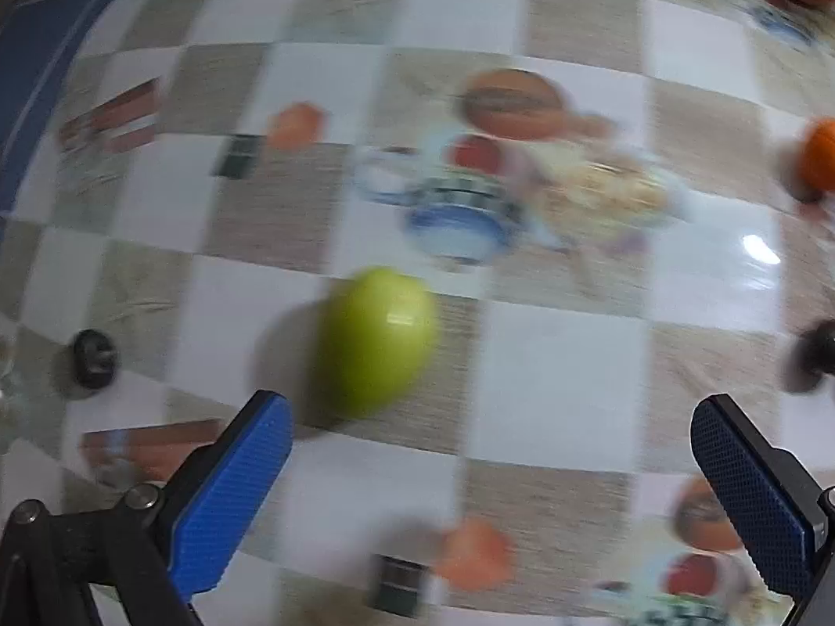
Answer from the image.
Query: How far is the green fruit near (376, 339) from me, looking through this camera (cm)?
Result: 14.9 centimeters
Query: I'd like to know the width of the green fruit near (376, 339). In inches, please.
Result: 1.6 inches
